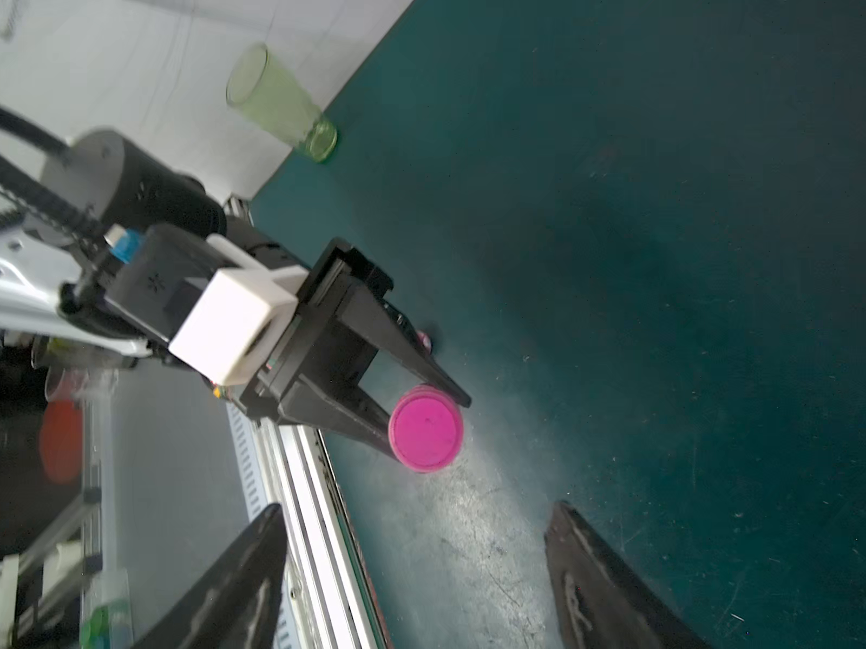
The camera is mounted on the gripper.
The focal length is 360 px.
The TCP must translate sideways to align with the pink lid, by 0.6 cm to the right.
